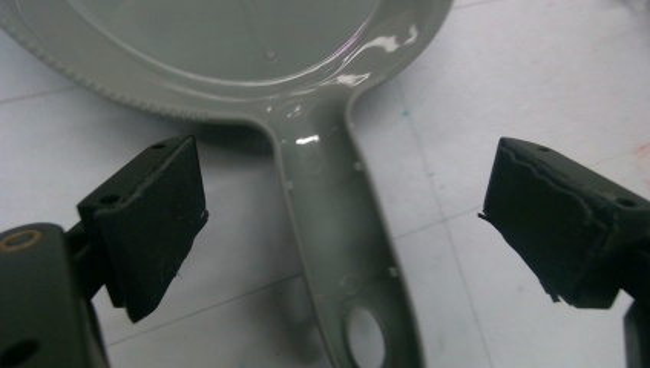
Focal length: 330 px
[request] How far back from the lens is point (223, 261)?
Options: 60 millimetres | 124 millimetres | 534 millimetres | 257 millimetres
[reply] 124 millimetres
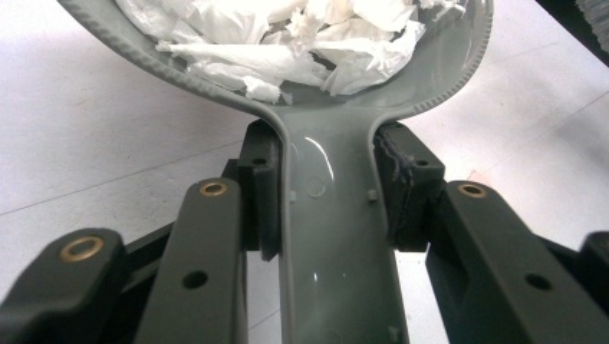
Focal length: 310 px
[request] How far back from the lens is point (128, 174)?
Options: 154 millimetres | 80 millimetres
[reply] 154 millimetres
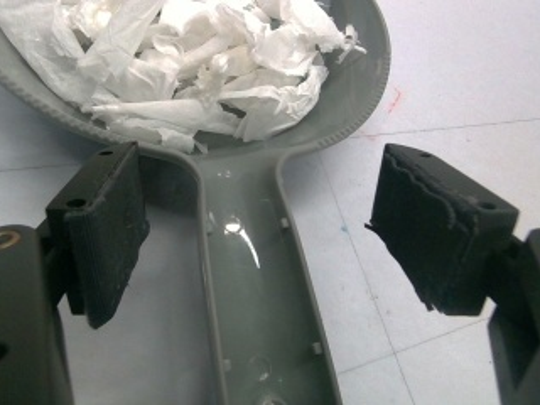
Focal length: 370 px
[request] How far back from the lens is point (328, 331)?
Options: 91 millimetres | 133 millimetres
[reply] 133 millimetres
